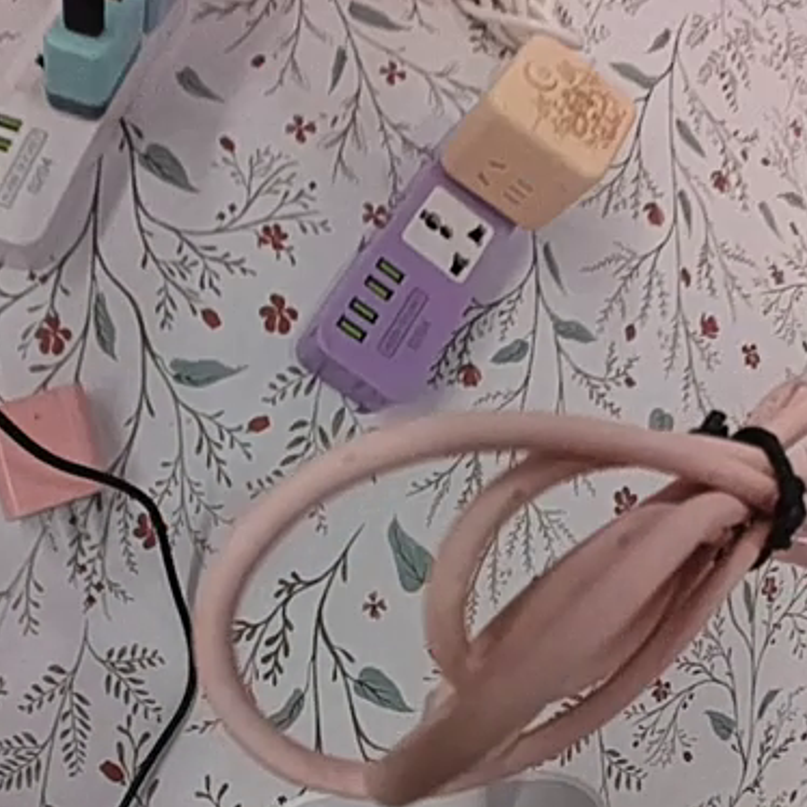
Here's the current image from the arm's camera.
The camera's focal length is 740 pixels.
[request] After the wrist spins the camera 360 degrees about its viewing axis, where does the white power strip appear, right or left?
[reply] left
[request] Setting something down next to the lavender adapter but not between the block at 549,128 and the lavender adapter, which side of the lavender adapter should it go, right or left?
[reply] left
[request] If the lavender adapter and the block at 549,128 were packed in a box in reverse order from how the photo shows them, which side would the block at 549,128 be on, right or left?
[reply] left
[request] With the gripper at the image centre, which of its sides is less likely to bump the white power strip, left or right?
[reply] right
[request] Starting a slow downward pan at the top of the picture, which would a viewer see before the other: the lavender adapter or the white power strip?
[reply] the white power strip
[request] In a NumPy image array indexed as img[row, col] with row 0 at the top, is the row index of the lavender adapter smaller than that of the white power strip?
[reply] no
